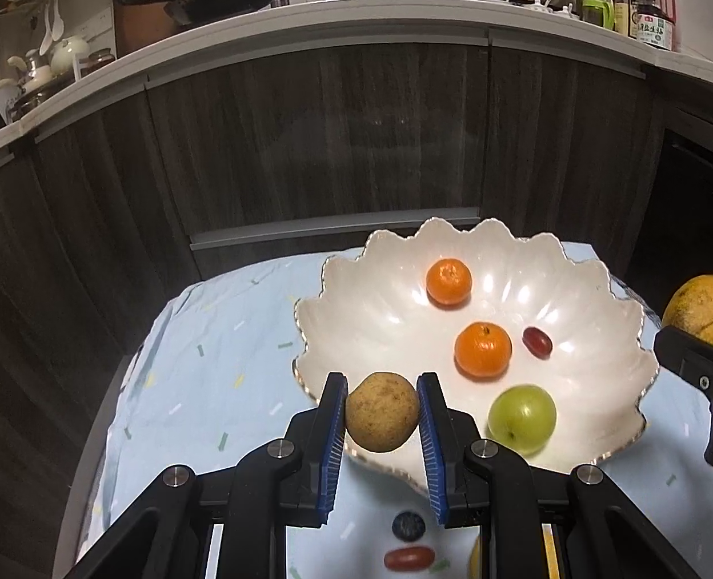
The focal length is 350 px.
Seen from the camera, the red cherry tomato at pixel 410,558 lies at a depth of 16.3 centimetres.
The estimated depth of pixel 233,355 from the camera is 32.0 centimetres.
The distance separating the small dark red grape at pixel 536,341 and the small round brownish-yellow fruit at pixel 381,411 is roughly 23.1 centimetres.
Of the pair the small dark red grape at pixel 536,341 and the blueberry at pixel 407,526, the one farther out is the small dark red grape.
Seen from the camera, the pale blue speckled tablecloth at pixel 215,374 lies at a depth of 30.1 centimetres.
The distance from the camera to the white scalloped ceramic bowl at pixel 609,363 exceeds that to the small round brownish-yellow fruit at pixel 381,411 by 12.9 centimetres.
Out of pixel 567,160 and the green round fruit at pixel 521,413, closest to the camera is the green round fruit at pixel 521,413.
The depth of pixel 221,102 exceeds that of pixel 215,426 by 24.1 centimetres.
